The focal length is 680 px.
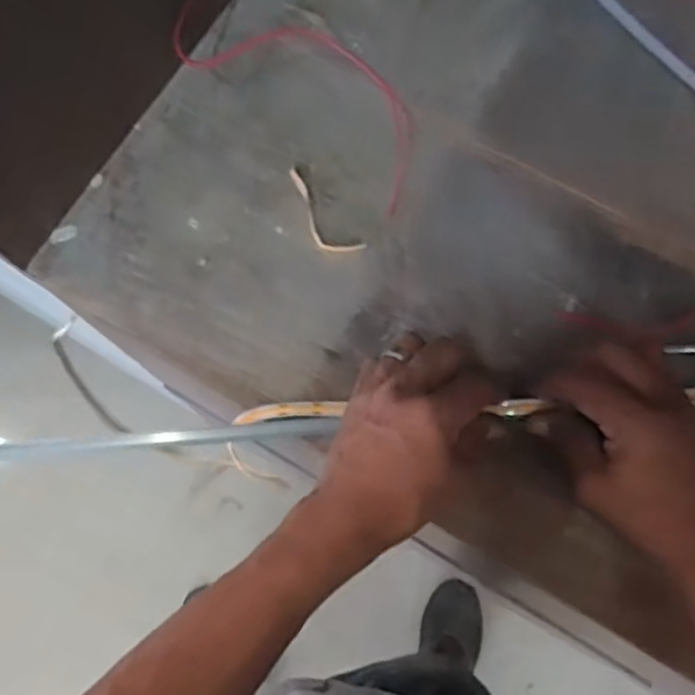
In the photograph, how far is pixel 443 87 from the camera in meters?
0.517

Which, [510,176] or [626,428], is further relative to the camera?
[510,176]

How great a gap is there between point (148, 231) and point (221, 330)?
0.094 meters

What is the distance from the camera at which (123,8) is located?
0.455 m

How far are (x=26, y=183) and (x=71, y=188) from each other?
5.3 cm

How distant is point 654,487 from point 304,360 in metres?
0.230

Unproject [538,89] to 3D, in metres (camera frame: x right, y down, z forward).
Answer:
(0.146, -0.198, 0.521)

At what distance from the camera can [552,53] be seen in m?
0.530

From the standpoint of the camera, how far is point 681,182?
49.7 centimetres

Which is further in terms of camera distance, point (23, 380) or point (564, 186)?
point (23, 380)

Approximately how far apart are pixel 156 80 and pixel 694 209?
0.408 m

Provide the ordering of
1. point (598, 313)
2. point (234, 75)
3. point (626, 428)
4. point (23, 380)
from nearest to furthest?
point (626, 428)
point (598, 313)
point (234, 75)
point (23, 380)

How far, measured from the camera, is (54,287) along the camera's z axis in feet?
1.589

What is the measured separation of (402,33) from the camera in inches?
21.01

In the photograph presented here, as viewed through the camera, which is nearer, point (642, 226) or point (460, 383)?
point (460, 383)

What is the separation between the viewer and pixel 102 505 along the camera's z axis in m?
1.328

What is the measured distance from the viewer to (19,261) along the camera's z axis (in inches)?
18.54

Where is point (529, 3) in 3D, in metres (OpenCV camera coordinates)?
(0.145, -0.275, 0.542)

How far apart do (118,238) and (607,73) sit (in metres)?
0.388

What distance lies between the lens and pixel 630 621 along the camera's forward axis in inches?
16.83

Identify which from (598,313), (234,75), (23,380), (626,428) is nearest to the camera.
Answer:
(626,428)

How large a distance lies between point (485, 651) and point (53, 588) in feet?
2.949

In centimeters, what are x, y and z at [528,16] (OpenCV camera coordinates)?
(14.4, -26.3, 53.9)
